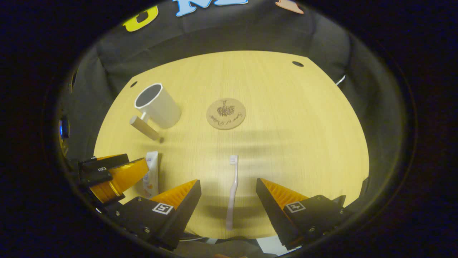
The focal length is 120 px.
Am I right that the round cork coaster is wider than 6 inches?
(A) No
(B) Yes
A
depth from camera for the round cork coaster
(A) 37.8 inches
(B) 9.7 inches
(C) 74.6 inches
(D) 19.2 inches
B
